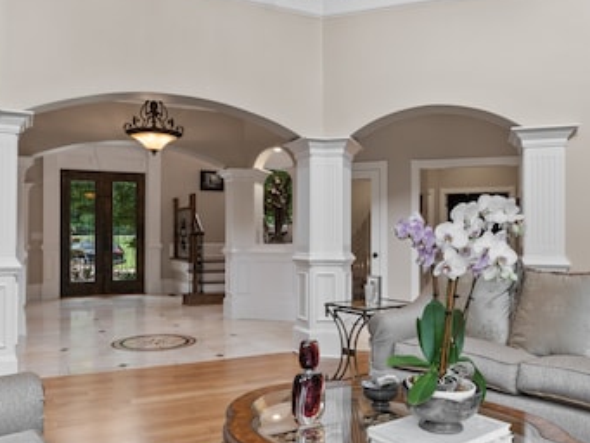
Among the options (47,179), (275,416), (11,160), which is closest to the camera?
(275,416)

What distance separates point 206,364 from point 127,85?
251 centimetres

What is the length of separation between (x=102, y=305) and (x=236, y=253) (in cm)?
272

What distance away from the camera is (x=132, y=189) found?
36.1 ft

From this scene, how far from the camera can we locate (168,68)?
470 centimetres

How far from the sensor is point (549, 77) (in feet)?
15.3

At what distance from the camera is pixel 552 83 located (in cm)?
464

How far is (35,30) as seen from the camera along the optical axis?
4.17m

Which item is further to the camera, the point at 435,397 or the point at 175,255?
the point at 175,255

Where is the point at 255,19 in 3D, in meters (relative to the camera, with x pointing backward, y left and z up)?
(-5.08, 0.36, 1.82)

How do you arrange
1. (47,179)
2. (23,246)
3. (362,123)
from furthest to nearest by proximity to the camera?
(47,179)
(23,246)
(362,123)

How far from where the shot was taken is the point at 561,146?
4.61m

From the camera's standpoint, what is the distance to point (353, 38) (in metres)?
5.26

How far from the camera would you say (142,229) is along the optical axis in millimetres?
11002

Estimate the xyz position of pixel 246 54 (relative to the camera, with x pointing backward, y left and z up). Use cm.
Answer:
(-504, 44, 150)

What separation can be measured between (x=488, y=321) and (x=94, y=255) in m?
8.70

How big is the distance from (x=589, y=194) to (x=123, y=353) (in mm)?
4413

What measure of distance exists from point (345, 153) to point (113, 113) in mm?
3480

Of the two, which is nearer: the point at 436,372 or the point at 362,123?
the point at 436,372

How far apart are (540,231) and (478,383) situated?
322cm

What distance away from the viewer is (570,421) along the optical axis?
2.70m

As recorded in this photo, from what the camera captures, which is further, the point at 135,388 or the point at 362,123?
the point at 362,123

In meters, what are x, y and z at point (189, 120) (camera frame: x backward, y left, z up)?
(-7.78, 1.46, 1.40)
